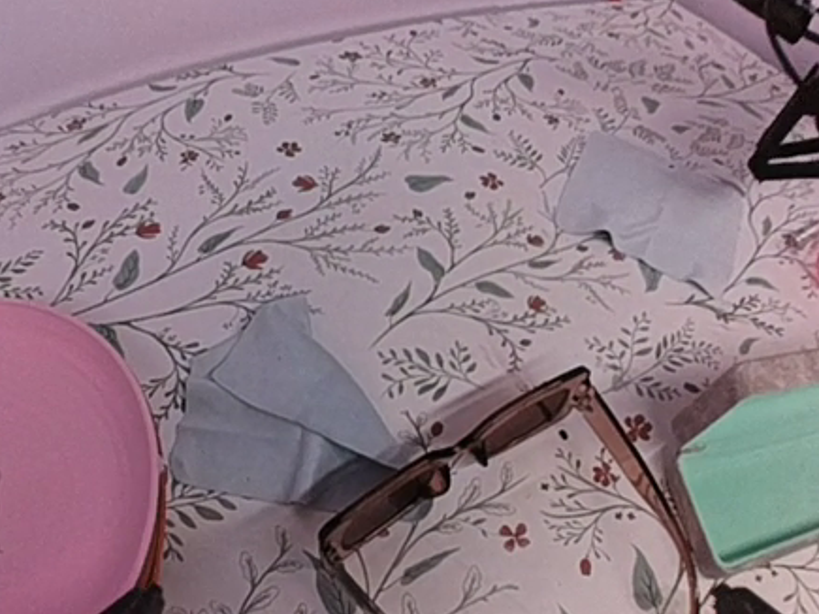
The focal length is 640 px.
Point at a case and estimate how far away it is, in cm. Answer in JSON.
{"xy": [787, 458], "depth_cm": 31.7}
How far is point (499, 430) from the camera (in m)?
0.28
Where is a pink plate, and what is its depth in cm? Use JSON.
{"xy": [0, 447], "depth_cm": 24.3}
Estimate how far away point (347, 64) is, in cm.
51.4
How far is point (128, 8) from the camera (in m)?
0.44
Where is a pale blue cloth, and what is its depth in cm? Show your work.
Position in the image: (277, 428)
Endpoints: (184, 481), (350, 376)
Span in the image = √((350 − 184)² + (481 − 376)²) = 196 px
True span ≈ 9.2 cm
Distance = focal length × true span ÷ span in the image = 640 × 9.2 ÷ 196 = 30.0 cm
